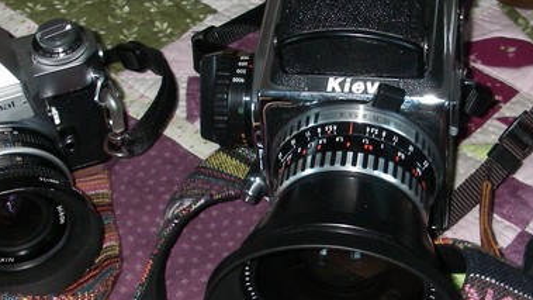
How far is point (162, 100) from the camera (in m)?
0.67
